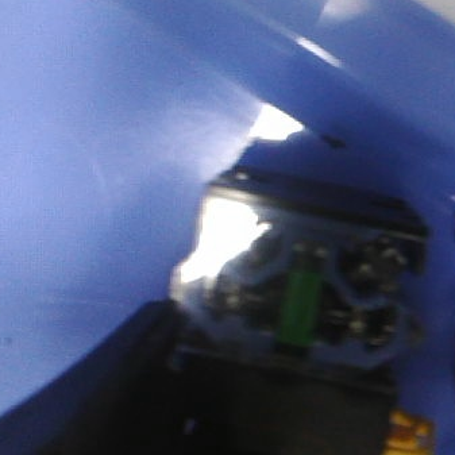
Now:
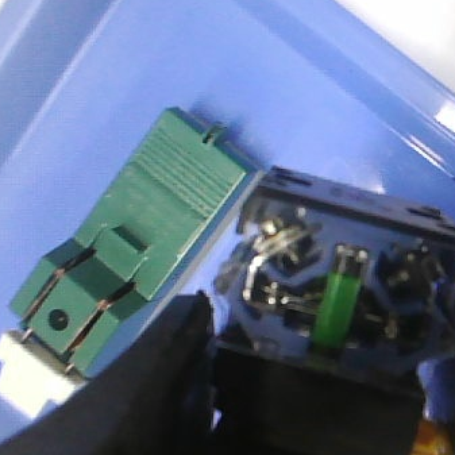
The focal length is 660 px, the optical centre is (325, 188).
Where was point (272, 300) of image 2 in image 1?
moved
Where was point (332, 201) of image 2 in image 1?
moved
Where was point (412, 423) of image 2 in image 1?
on the gripper
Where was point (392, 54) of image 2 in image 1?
out of view
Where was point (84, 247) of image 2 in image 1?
out of view
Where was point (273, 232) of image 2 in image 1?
moved
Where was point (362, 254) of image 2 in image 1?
moved
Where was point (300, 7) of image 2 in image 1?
out of view
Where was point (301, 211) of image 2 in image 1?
moved
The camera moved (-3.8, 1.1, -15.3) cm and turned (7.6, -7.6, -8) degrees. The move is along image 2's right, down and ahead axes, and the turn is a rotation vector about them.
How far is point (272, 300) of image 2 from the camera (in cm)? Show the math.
Match in image 1: it moved, so can't triangulate
Depth ≈ 10.5 cm
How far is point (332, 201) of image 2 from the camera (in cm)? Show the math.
Match in image 1: it moved, so can't triangulate
Depth ≈ 10.5 cm
